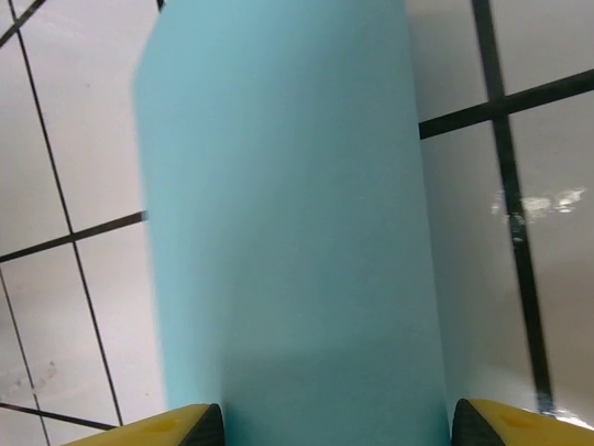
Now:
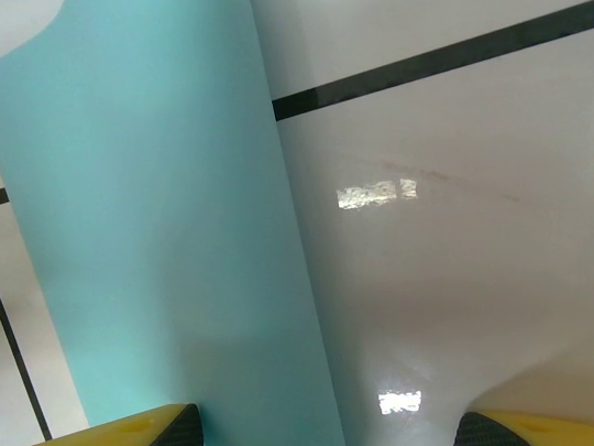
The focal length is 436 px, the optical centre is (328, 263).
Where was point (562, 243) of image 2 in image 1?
out of view
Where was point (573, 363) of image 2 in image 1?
out of view
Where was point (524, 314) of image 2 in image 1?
out of view
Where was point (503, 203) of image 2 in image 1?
out of view
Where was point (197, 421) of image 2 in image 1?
on the gripper
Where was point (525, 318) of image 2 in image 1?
out of view
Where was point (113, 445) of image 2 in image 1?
on the gripper
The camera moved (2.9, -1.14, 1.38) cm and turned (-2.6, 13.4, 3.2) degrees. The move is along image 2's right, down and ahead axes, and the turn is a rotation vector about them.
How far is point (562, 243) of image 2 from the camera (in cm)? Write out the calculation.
Same point in image 1: out of view, so can't triangulate
Depth ~ 7.2 cm
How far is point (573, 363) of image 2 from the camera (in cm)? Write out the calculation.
Same point in image 1: out of view, so can't triangulate
Depth ~ 7.7 cm
